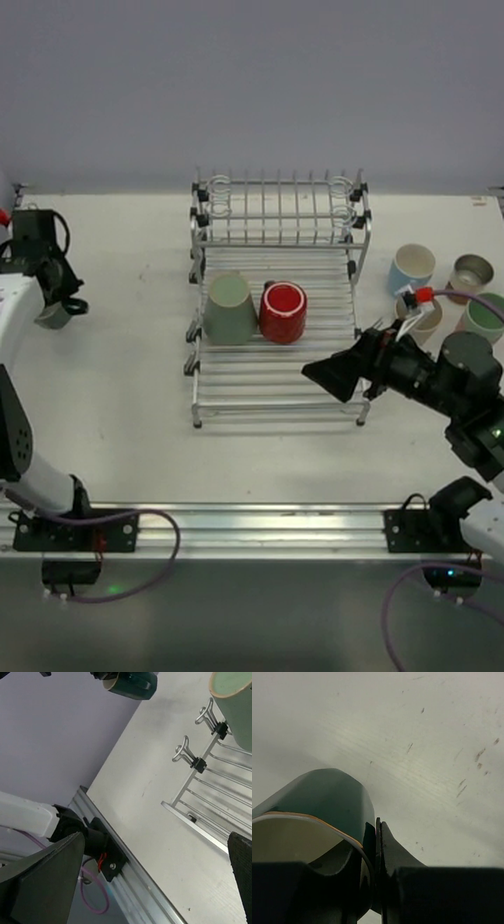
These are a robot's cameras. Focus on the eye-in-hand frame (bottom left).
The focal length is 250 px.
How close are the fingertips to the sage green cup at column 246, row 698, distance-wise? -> 0.219 m
